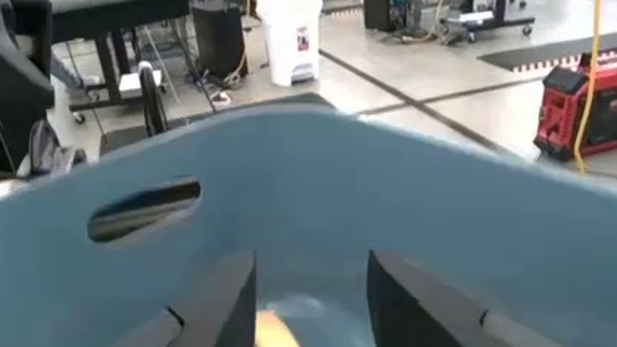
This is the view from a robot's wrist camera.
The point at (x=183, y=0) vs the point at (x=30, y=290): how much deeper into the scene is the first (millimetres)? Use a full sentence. The front-to-back separation from the point at (x=30, y=290) back to the point at (x=183, y=0) is 644 mm.
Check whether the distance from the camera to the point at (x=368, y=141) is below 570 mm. Yes
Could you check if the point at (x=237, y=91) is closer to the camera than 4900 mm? Yes
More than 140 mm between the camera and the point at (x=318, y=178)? Yes
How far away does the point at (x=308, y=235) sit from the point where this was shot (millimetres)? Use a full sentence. In camera coordinates, the point at (x=308, y=235) has a depth of 283 mm.
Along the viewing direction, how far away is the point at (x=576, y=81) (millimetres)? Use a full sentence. Judging by eye, the point at (x=576, y=81) is 1973 mm from the camera.
